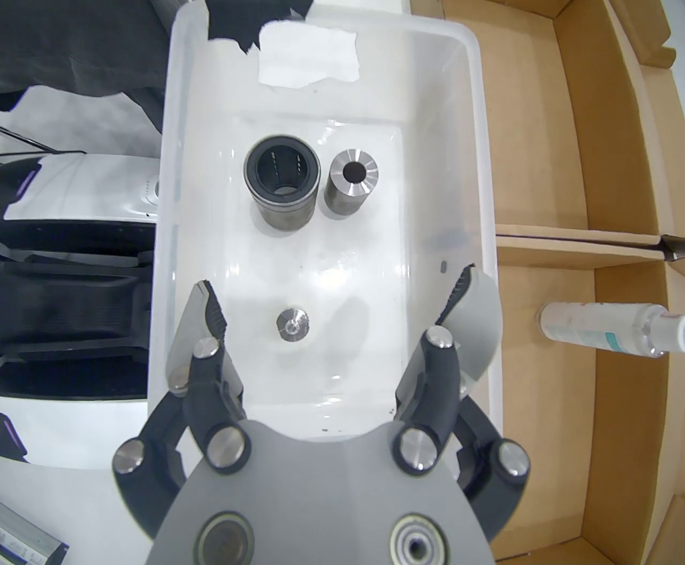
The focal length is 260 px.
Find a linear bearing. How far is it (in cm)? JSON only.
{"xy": [281, 182], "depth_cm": 22.7}
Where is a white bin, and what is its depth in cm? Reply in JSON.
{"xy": [482, 159], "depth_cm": 15.8}
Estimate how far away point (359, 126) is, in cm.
25.1
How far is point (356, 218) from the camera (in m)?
0.245
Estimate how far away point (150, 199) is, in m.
0.436
